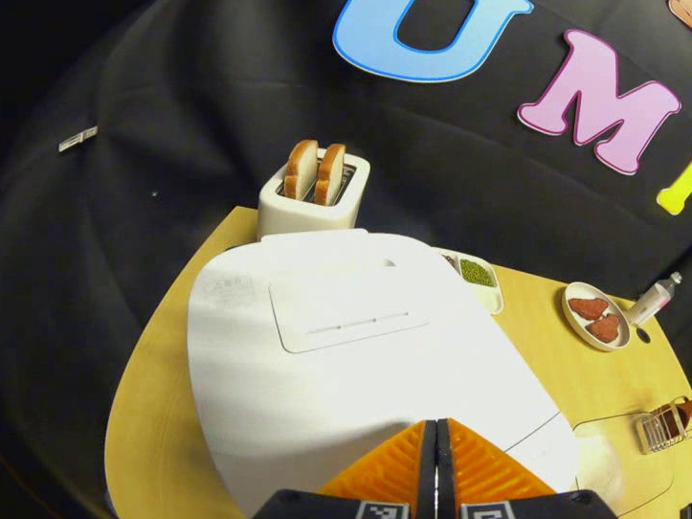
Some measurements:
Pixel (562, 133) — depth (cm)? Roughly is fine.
44 centimeters

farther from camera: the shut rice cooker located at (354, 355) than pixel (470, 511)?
yes

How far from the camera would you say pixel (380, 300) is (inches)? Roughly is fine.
8 inches

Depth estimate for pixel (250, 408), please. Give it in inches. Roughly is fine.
6 inches

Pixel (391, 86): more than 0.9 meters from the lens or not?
no

